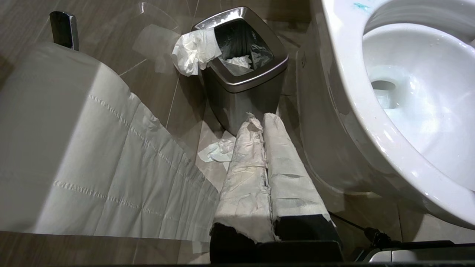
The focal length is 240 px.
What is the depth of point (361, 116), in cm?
35.0
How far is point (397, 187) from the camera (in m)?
0.34
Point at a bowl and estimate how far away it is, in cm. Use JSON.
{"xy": [408, 111], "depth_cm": 55.0}
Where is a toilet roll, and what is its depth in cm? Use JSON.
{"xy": [55, 130], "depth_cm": 13.0}
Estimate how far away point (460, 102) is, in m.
0.49
